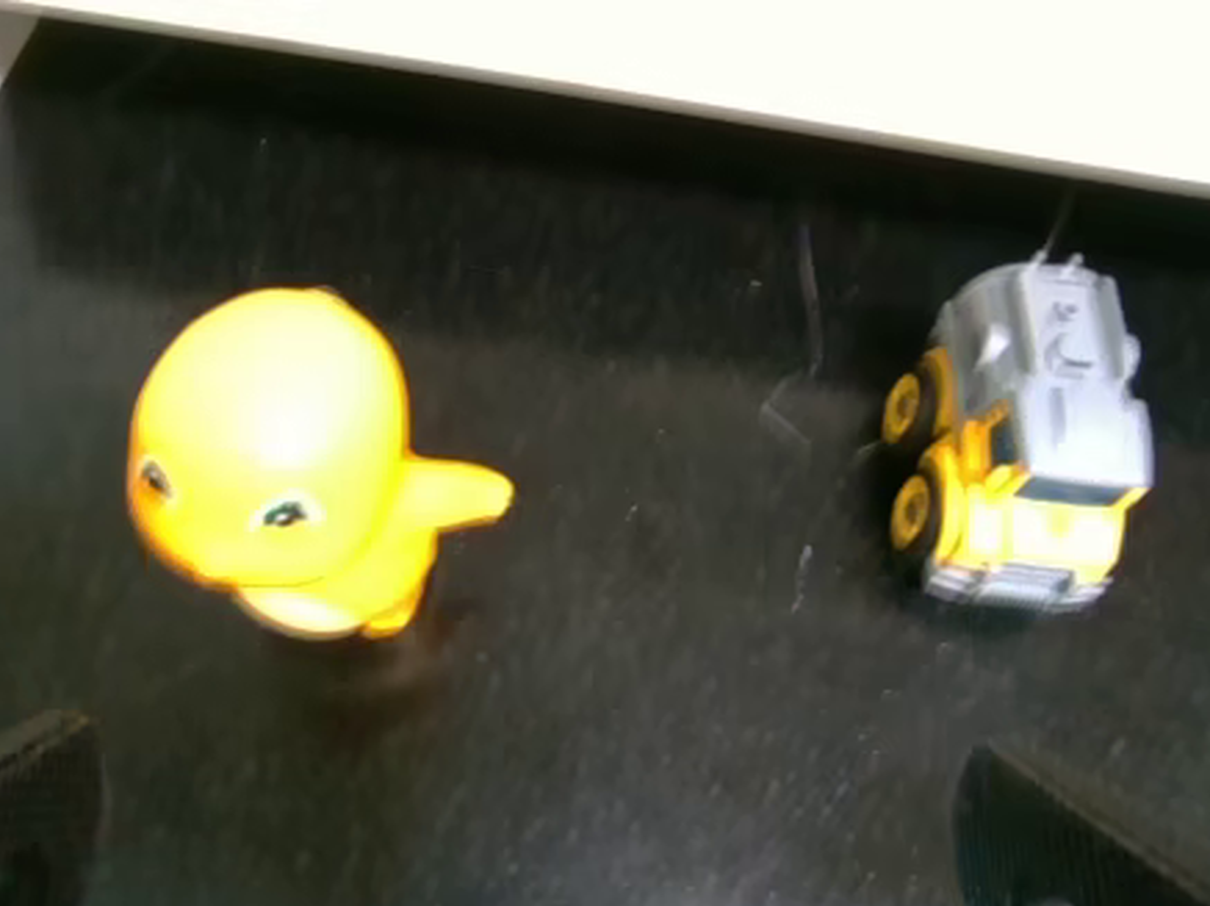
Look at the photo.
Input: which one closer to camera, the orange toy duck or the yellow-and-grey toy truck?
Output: The orange toy duck.
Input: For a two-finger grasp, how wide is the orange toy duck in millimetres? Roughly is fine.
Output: Approx. 67 mm.
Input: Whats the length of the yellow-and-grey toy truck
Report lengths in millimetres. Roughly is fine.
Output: Approx. 115 mm.
